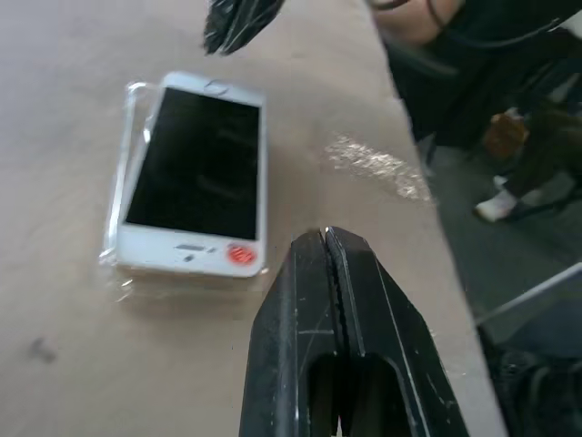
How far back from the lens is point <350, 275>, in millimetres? ~69 mm
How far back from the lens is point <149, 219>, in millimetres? ~139 mm
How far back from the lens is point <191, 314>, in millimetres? ~132 mm
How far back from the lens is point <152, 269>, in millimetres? ~132 mm
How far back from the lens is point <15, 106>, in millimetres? ~162 mm
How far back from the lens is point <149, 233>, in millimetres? ~135 mm
